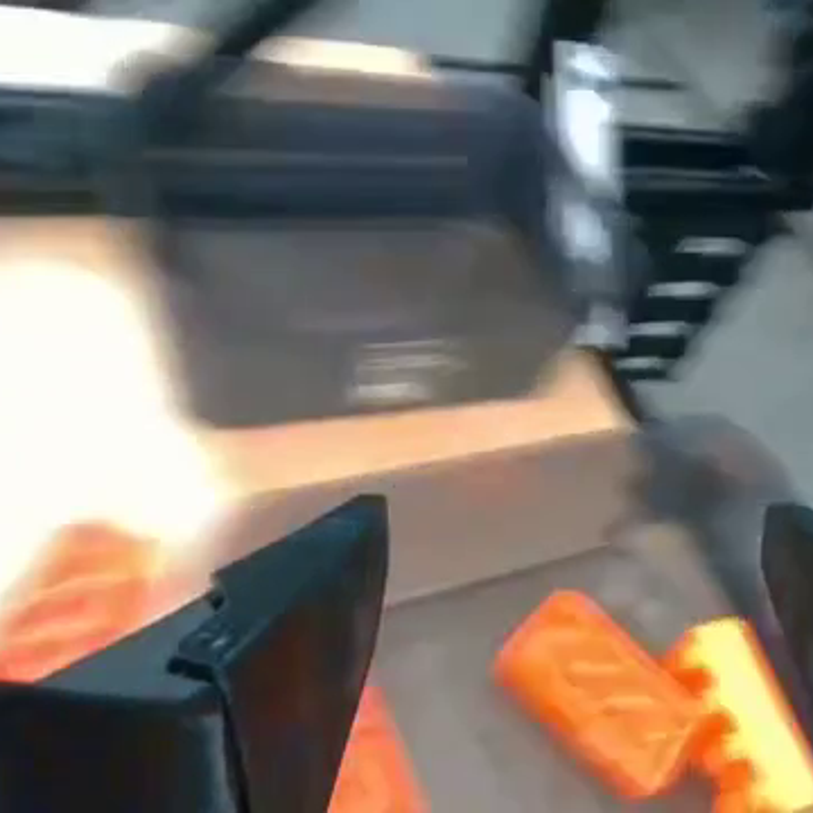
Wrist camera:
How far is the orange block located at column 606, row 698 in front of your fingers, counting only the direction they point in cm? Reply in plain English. Only counting the approach direction, the orange block located at column 606, row 698 is forward of the fingertip plane by 10.5cm.
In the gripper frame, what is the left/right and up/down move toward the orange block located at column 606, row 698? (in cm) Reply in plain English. The in-plane displacement from the gripper axis to the orange block located at column 606, row 698 amounts to 2.3cm to the right and 12.2cm down.
